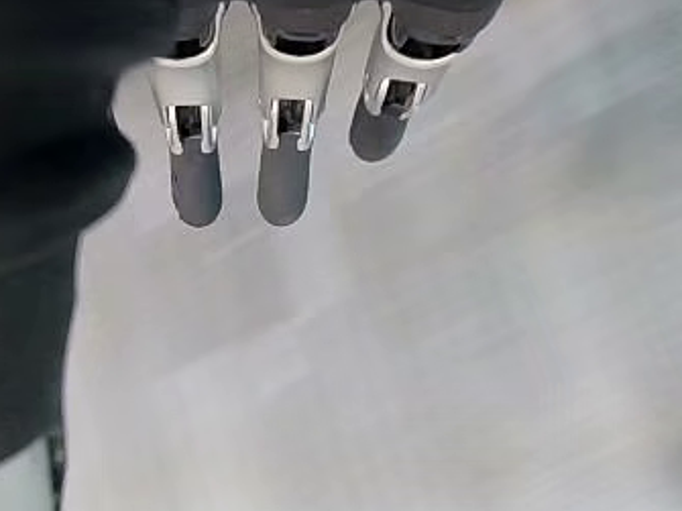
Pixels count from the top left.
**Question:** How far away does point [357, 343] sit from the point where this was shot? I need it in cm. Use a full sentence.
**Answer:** Along the camera's viewing axis, point [357, 343] is 67.0 centimeters out.

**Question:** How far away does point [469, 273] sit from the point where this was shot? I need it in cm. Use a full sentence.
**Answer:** Along the camera's viewing axis, point [469, 273] is 60.9 centimeters out.

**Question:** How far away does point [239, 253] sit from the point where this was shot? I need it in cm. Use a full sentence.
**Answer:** Along the camera's viewing axis, point [239, 253] is 72.5 centimeters out.

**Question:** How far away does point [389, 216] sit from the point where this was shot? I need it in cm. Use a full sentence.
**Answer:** Along the camera's viewing axis, point [389, 216] is 63.5 centimeters out.

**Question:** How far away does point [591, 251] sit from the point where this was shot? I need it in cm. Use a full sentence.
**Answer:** Along the camera's viewing axis, point [591, 251] is 56.1 centimeters out.

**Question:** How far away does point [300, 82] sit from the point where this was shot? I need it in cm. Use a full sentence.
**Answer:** Along the camera's viewing axis, point [300, 82] is 14.2 centimeters out.

